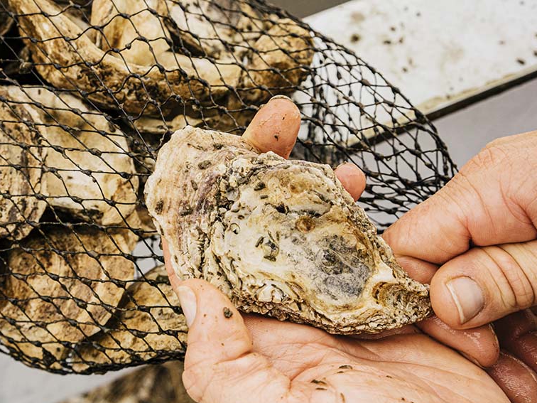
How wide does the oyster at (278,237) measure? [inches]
My estimate is 2.1 inches.

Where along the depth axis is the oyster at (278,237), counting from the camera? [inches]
It's 9.3 inches away.

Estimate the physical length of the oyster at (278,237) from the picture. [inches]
Around 3.9 inches long.

